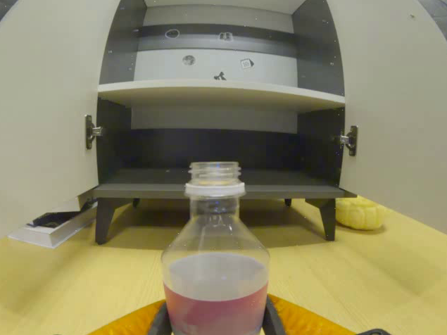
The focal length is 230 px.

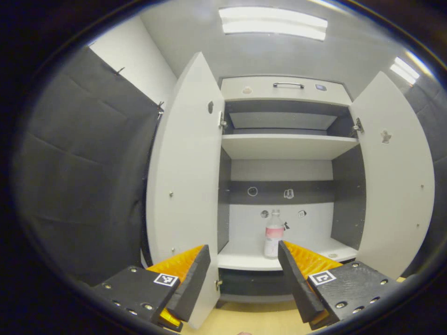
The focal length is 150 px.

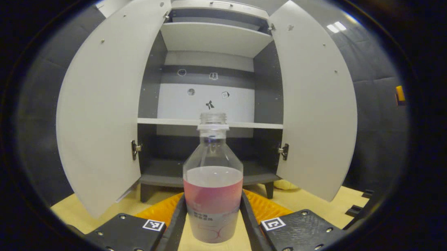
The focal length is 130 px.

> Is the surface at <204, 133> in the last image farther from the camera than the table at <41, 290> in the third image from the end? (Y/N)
N
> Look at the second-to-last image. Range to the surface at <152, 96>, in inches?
60.7 inches
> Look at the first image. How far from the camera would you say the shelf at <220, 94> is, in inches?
15.3 inches
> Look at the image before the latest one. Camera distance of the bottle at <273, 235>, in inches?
16.6 inches
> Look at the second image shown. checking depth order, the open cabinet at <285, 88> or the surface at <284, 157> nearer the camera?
the open cabinet at <285, 88>
